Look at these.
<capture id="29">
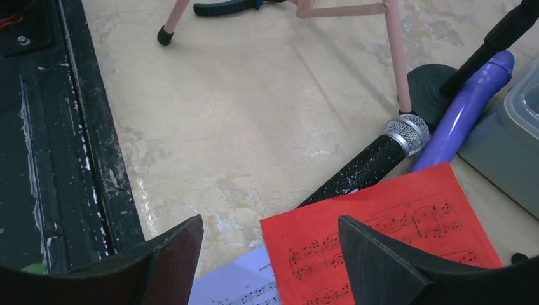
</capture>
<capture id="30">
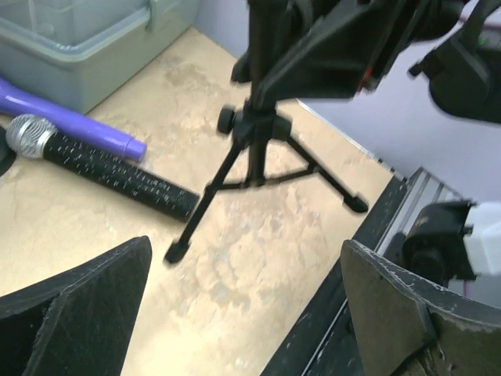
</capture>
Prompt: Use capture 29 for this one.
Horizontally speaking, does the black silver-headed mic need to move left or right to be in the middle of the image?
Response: Left.

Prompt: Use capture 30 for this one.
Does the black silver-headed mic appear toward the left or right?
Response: Left.

